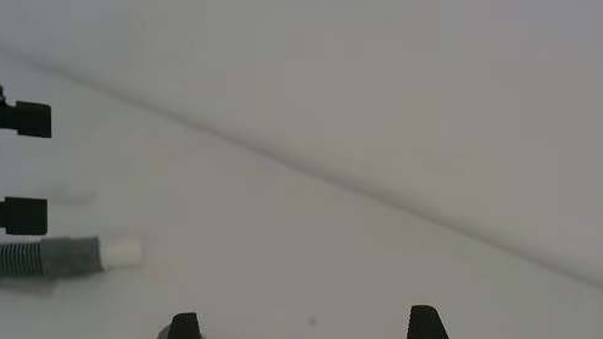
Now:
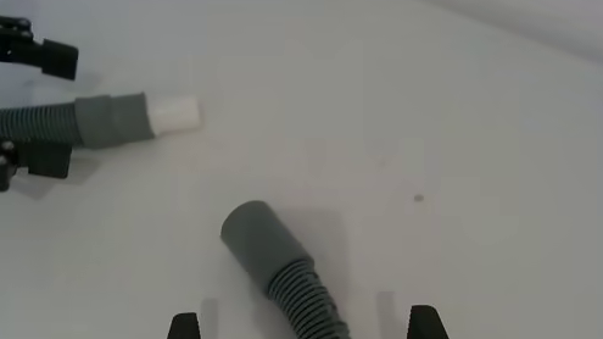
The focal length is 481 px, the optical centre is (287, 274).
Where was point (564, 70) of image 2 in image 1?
[408, 234]
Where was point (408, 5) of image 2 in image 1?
[301, 185]
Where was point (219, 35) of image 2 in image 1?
[159, 199]
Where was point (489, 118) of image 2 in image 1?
[357, 265]
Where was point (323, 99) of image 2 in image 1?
[237, 247]
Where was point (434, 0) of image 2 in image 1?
[318, 183]
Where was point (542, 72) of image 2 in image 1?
[394, 235]
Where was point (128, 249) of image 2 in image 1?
out of view
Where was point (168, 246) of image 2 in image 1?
out of view
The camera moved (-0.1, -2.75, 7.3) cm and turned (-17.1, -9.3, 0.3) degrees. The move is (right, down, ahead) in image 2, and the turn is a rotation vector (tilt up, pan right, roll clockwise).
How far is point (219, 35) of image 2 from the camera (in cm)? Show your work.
In image 1: (159, 199)
Lens distortion: small
Without the rotation = (159, 199) rotated by (17.1, 9.3, -0.3) degrees = (231, 45)
Parallax in x = 231 - 219 = 12 px
Pixels from centre = 231 - 287 = -56 px
Depth = (focal length * move right - pixels from centre * move ahead) / parallax = (481 * (-0.1) - (-56) * 7.3) / 12 = (-48.1 - (-408.8)) / 12 = 360.7 / 12 = 30.1 cm
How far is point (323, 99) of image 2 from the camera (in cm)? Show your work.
In image 1: (237, 247)
Lens distortion: small
Without the rotation = (237, 247) rotated by (17.1, 9.3, -0.3) degrees = (315, 96)
Parallax in x = 315 - 323 = -8 px, too small to triangulate
Estimated depth ~ 27.8 cm
